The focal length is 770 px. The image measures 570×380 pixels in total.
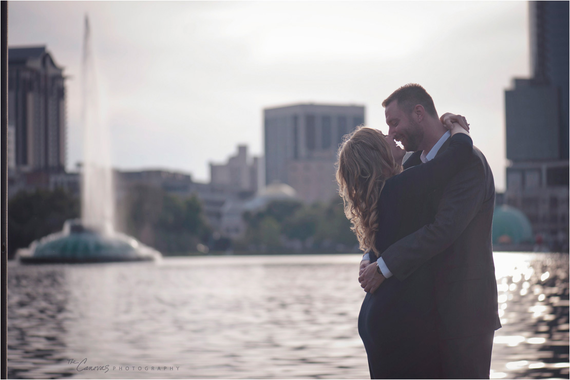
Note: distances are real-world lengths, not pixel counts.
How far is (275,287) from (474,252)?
22161 millimetres

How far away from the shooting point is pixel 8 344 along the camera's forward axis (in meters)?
11.4

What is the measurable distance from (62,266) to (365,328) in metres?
50.0

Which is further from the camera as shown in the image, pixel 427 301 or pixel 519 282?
pixel 519 282

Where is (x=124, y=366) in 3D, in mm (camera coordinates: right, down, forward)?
(-1943, 2141, 9273)

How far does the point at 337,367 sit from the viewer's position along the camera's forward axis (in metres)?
8.94

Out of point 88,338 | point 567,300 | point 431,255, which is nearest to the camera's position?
point 431,255

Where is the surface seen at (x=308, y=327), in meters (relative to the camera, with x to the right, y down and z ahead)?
(0.42, 2.41, 13.45)

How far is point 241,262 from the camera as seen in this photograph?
6072cm

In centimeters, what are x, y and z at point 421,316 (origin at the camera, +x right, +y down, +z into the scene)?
(64, 59, 358)

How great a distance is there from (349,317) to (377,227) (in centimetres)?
1149

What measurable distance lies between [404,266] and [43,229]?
78.9 m

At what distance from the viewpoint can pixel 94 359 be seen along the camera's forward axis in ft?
32.3

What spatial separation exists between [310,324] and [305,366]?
493 centimetres

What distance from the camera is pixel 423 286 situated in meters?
3.61

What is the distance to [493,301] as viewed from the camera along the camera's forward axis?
369 cm

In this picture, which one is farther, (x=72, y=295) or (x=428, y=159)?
(x=72, y=295)

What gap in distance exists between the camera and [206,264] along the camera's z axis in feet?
179

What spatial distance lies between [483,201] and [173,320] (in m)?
11.9

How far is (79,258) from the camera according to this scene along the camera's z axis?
5606cm

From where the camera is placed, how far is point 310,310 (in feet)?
55.0

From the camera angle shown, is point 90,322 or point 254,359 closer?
point 254,359

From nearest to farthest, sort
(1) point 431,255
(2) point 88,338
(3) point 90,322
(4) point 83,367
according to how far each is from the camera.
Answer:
(1) point 431,255, (4) point 83,367, (2) point 88,338, (3) point 90,322
